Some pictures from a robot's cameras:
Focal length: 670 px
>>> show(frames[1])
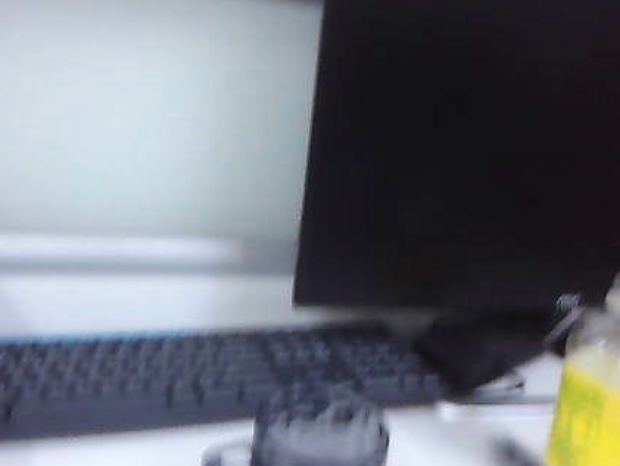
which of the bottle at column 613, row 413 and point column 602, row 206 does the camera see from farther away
point column 602, row 206

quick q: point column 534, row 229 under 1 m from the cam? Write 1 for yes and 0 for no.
1

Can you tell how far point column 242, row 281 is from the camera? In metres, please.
0.66 m

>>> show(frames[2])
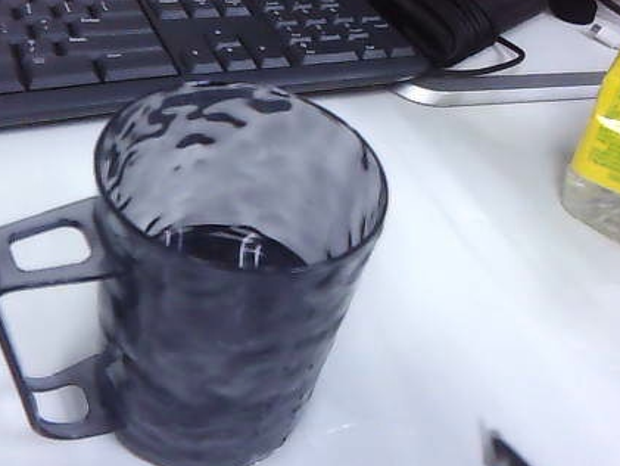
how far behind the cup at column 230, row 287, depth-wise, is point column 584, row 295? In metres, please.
0.16 m

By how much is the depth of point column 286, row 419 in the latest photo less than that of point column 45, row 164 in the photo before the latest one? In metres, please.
0.38 m

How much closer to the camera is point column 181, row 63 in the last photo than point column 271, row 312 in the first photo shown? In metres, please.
0.34 m

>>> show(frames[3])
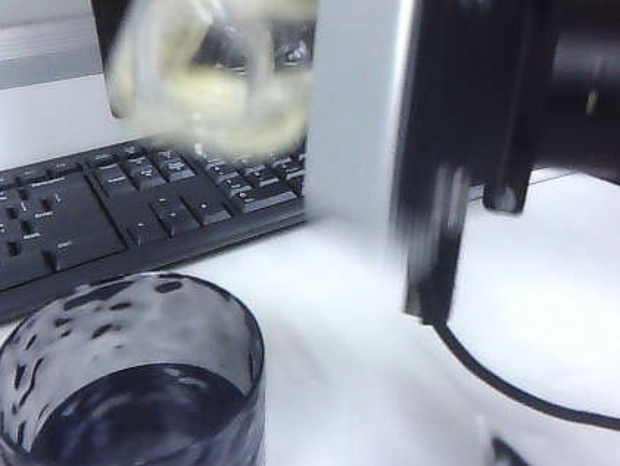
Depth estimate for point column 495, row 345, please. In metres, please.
0.33 m

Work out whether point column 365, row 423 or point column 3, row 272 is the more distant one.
point column 3, row 272

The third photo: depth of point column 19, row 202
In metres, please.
0.39 m

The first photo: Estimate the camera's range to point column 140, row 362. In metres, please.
0.57 m

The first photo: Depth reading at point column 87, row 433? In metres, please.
0.50 m

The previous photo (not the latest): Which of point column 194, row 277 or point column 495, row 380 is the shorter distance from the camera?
point column 194, row 277

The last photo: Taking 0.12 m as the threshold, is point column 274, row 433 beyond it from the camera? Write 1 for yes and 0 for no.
1

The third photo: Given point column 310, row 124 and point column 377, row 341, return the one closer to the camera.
point column 310, row 124

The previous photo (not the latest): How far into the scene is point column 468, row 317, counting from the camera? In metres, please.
0.28 m

